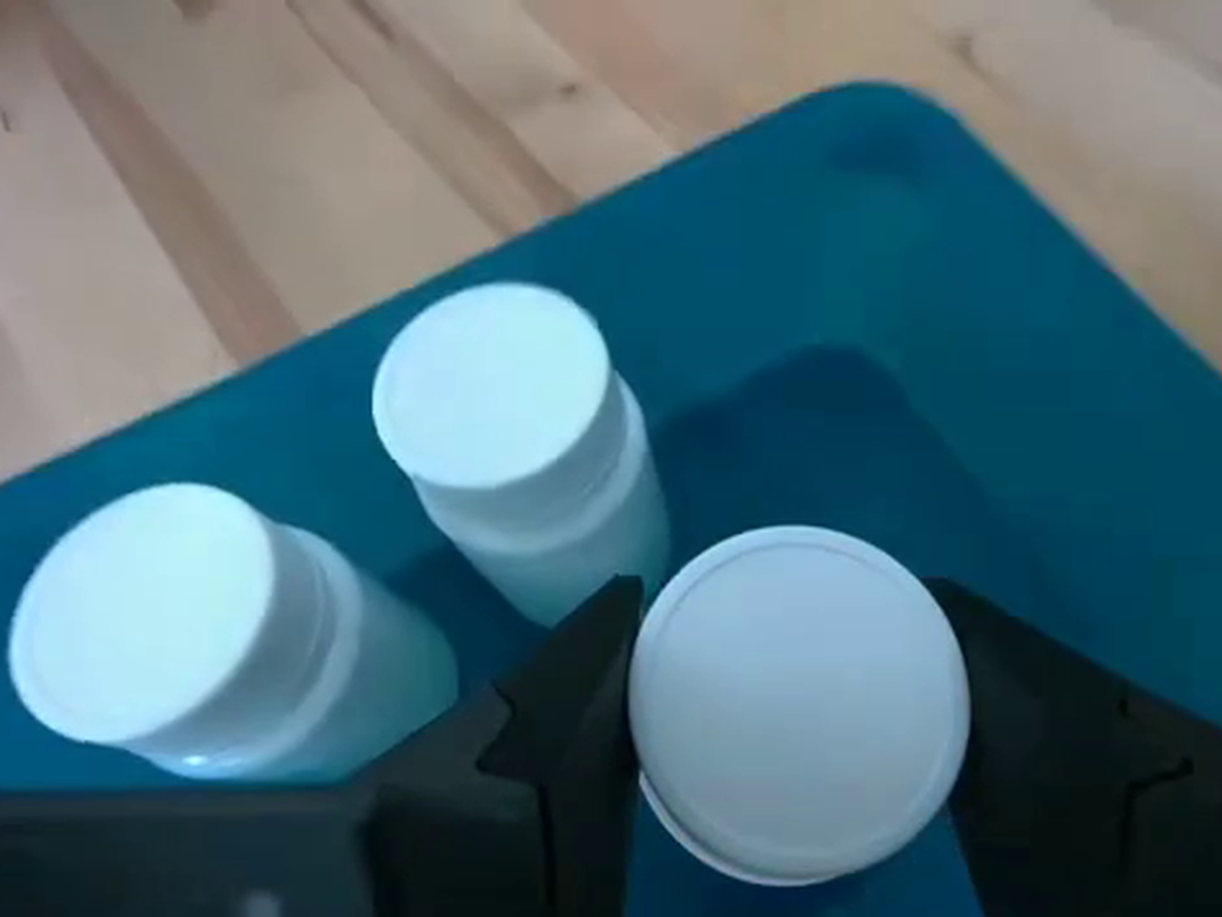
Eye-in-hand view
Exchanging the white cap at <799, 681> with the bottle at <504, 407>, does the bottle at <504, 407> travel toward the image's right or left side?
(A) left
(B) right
(B)
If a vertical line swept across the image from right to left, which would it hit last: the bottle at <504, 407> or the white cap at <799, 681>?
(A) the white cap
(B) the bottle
(B)
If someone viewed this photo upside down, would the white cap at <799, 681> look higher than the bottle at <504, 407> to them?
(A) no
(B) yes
(B)
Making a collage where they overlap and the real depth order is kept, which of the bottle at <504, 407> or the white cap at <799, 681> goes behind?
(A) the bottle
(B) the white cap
(A)
